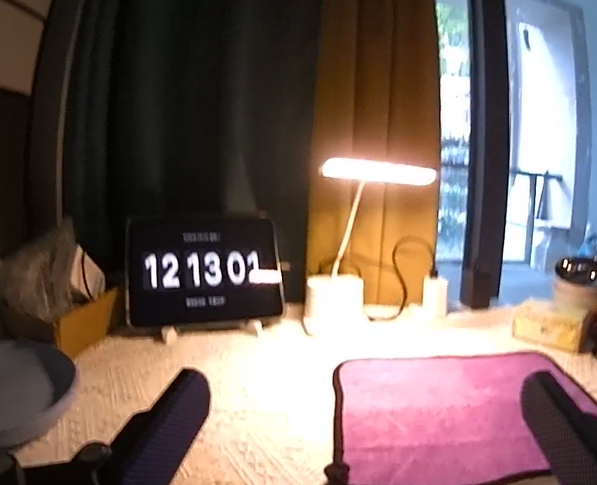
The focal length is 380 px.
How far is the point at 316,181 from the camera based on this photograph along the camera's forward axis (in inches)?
25.40

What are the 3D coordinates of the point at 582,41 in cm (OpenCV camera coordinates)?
(179.1, -141.1, 168.2)

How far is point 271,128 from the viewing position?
0.624 metres

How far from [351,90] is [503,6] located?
484mm

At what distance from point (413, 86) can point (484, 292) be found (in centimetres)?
37.3

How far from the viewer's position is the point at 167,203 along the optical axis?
645mm

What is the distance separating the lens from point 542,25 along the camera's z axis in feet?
5.809

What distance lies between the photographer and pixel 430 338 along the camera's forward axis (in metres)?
0.542

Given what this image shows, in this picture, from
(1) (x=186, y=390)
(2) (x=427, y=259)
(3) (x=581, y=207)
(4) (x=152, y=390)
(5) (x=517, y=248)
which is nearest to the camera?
(1) (x=186, y=390)

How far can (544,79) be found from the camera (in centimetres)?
197.5

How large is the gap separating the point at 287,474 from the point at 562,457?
253 millimetres

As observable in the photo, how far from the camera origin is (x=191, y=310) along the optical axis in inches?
21.74

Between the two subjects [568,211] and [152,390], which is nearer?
[152,390]

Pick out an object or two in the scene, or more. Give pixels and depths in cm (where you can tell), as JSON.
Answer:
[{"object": "towel", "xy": [438, 418], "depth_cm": 32.6}, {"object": "grey bowl", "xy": [3, 393]}]

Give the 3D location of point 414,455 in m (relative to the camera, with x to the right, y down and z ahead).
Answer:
(0.094, 0.184, 0.272)

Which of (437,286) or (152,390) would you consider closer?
(152,390)

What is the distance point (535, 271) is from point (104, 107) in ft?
8.245

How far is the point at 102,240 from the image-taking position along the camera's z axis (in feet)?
2.098
